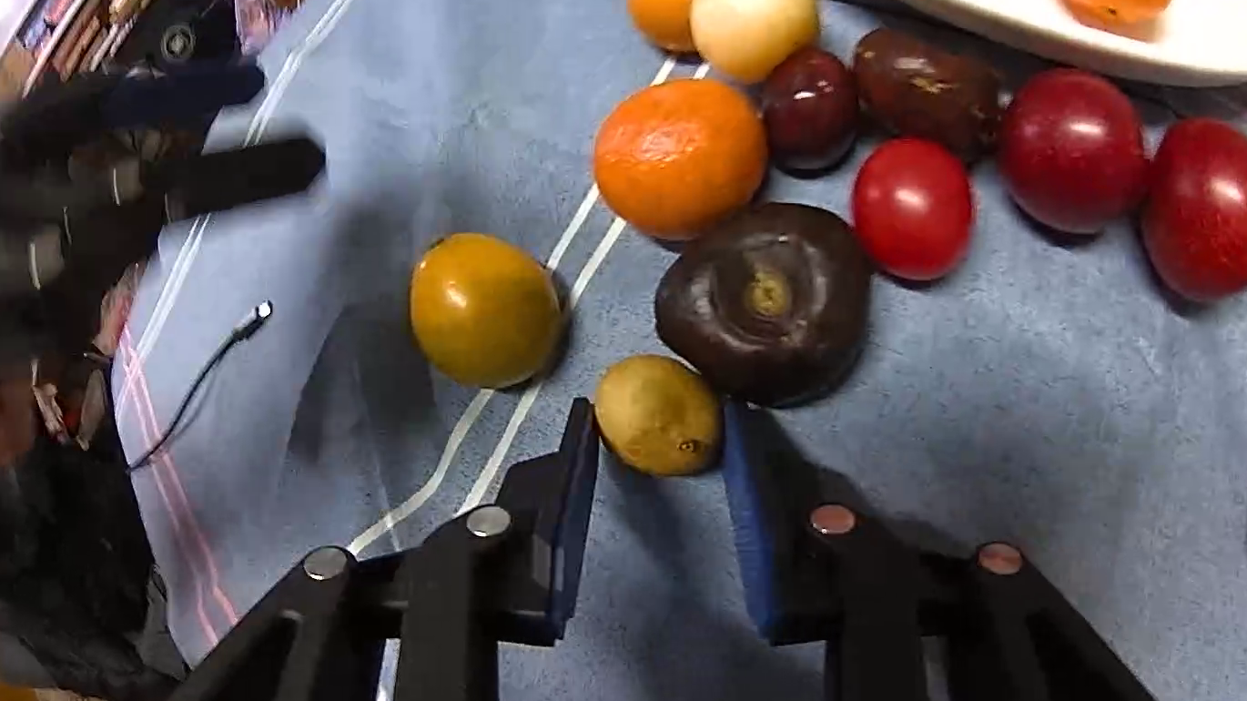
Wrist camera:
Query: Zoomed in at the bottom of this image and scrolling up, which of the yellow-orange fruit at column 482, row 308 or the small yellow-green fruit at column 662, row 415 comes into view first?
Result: The small yellow-green fruit
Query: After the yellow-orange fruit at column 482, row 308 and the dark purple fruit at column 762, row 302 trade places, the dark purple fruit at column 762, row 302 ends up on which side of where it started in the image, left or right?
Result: Left
